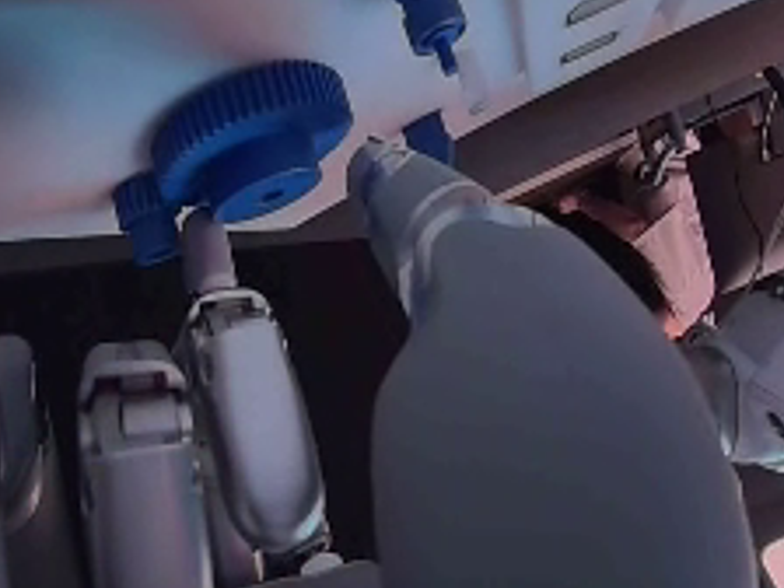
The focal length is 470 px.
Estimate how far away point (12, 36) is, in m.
0.067
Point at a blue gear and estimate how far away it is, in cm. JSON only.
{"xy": [250, 141], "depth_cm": 12.4}
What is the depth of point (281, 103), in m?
0.115
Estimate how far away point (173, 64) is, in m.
0.098
